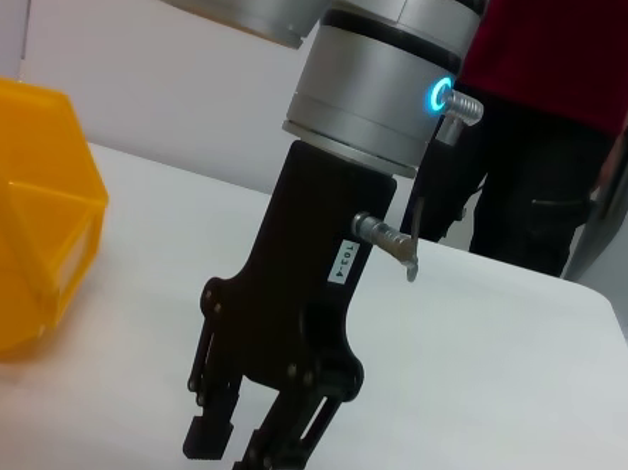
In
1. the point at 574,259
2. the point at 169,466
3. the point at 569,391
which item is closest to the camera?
the point at 169,466

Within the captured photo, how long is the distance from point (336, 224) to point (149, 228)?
396mm

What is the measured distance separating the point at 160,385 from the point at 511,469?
20.1 cm

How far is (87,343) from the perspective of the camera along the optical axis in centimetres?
49.4

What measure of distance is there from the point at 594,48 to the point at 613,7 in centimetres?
6.1

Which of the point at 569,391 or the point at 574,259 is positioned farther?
the point at 574,259

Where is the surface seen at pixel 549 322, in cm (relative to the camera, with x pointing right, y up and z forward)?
(18.9, -7.1, 70.5)

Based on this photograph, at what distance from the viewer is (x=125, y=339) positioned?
508 millimetres

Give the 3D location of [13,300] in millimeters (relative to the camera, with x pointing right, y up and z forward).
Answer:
(-150, -33, 427)

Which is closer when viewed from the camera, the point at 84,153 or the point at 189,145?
the point at 84,153

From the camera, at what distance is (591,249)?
2.12 m

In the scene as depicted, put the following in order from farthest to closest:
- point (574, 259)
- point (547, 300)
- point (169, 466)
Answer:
point (574, 259), point (547, 300), point (169, 466)

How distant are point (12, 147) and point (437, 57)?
1.025ft

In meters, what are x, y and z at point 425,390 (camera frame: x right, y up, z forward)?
(0.071, -0.098, 0.544)

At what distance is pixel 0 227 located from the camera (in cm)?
40.9

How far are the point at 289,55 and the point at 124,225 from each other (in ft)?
0.85

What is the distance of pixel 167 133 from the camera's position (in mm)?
869

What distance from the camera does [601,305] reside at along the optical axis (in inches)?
30.42

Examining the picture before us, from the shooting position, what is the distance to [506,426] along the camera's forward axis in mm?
527

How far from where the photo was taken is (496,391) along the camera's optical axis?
566 mm

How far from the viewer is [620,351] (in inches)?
26.97

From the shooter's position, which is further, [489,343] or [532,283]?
[532,283]

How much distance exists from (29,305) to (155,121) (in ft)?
1.52
